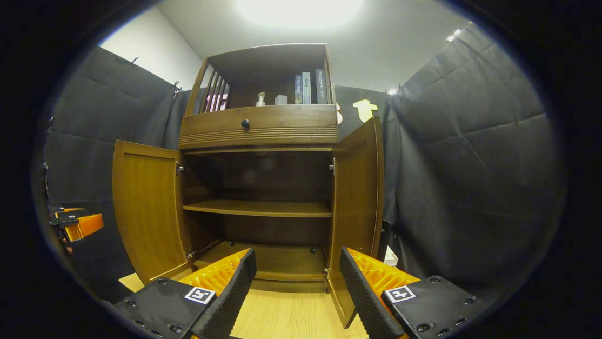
Operator: The surface at (445, 196) or the surface at (405, 291): which one is farther away from the camera?
Robot: the surface at (445, 196)
Operator: The surface at (174, 96) or the surface at (269, 261): which one is farther away from the camera?
Robot: the surface at (174, 96)
Operator: The surface at (205, 199) or the surface at (242, 101): which one is farther away from the camera?
Robot: the surface at (242, 101)
